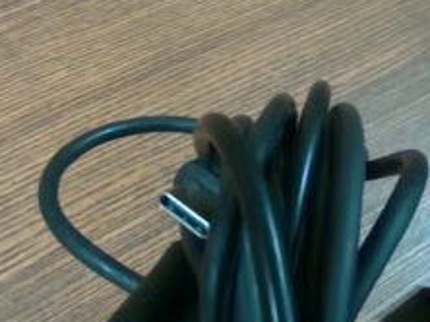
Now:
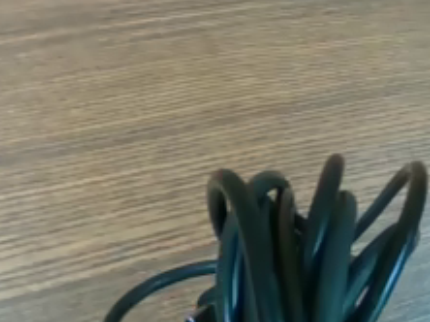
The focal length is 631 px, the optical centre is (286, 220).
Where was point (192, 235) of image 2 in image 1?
[33, 248]
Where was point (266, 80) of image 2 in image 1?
[75, 70]
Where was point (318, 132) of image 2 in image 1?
[143, 107]
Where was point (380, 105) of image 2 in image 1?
[202, 63]
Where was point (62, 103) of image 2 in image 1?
out of view
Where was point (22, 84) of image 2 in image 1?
out of view
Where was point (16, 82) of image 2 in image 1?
out of view
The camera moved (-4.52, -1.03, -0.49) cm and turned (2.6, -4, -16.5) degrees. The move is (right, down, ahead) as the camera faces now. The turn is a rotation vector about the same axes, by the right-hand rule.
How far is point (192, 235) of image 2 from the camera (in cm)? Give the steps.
Match in image 1: (33, 248)
Lens distortion: small
Corrected for the turn = (33, 248) rotated by (-2.6, 4, 16.5) degrees = (81, 210)
Parallax in x = 81 - 192 = -111 px
Pixels from centre = 81 - 286 = -205 px
Depth = (focal length × move right - pixels from centre × move ahead) / parallax = (631 × (-4.52) - (-205) × (-0.49)) / (-111) = (-2852.12 - 100.45) / (-111) = -2952.57 / (-111) = 26.6 cm
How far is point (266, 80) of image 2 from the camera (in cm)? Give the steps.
Match in image 1: (75, 70)
Lens distortion: small
Corrected for the turn = (75, 70) rotated by (-2.6, 4, 16.5) degrees = (170, 56)
Parallax in x = 170 - 266 = -96 px
Pixels from centre = 170 - 286 = -116 px
Depth = (focal length × move right - pixels from centre × move ahead) / parallax = (631 × (-4.52) - (-116) × (-0.49)) / (-96) = (-2852.12 - 56.84) / (-96) = -2908.96 / (-96) = 30.3 cm
